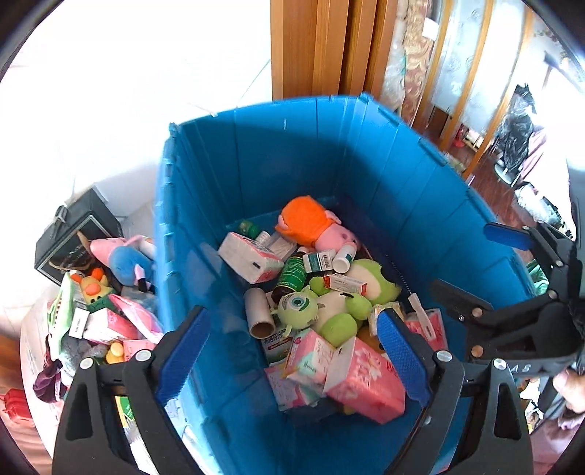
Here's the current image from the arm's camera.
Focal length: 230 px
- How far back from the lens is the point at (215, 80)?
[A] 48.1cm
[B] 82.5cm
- A
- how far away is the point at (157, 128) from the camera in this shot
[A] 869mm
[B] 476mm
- B
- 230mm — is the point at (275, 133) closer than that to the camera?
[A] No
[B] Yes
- A
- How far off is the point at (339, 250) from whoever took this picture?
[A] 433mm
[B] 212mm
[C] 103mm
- A
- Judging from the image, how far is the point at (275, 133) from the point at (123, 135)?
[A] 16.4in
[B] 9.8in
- A
